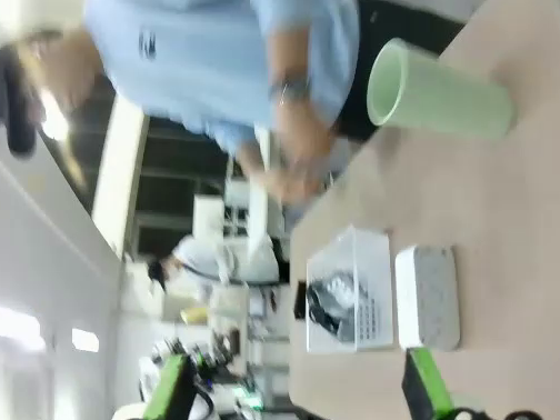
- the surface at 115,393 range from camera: 217.8 in
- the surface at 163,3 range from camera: 24.1 in
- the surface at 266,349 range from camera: 143.5 in
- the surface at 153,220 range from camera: 277.8 in
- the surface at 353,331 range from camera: 25.2 in
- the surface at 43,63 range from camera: 26.3 in
